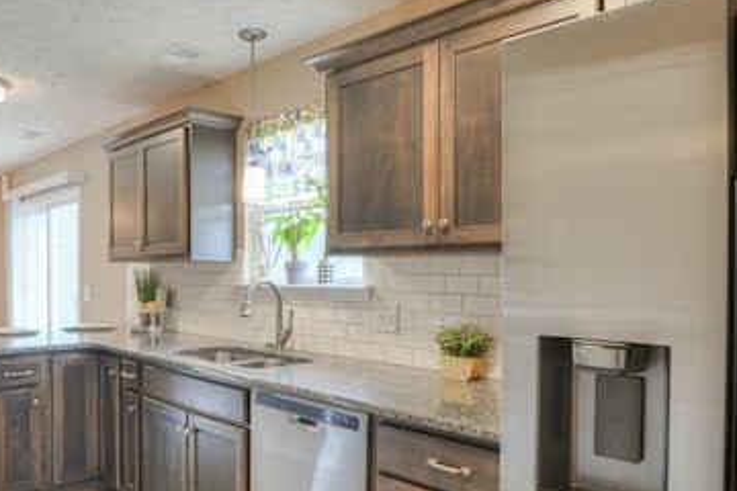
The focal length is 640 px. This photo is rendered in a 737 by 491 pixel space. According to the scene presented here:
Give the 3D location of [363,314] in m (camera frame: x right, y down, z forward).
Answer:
(-0.03, 0.32, 2.97)

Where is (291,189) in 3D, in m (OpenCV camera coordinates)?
(-0.42, -0.29, 3.39)

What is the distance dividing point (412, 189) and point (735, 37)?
117 cm

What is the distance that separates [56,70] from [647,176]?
3.38m

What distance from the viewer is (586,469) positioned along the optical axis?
1496mm

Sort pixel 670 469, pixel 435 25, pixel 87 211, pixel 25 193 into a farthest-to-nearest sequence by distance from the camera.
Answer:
pixel 25 193 → pixel 87 211 → pixel 435 25 → pixel 670 469

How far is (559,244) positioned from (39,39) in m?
2.85

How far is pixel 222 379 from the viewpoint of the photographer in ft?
8.44

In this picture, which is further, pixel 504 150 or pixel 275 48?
pixel 275 48

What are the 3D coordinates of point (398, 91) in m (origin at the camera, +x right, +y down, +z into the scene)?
(0.10, -0.56, 2.40)

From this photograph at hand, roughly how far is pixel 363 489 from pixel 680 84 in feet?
4.67

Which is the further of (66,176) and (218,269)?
(66,176)

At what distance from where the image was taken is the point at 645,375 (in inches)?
55.2

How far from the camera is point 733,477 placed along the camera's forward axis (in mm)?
1255

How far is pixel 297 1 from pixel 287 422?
5.84ft

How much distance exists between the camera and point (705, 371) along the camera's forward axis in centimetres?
128

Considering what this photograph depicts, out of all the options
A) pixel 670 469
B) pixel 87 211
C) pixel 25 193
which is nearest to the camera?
pixel 670 469

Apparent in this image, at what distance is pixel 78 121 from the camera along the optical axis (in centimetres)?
487

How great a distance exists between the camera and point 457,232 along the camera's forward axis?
218 cm

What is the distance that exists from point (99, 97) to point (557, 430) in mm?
3783

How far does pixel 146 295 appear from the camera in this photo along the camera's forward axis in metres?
4.23

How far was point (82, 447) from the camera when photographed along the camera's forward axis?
346 centimetres

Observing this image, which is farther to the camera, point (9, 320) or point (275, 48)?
point (9, 320)
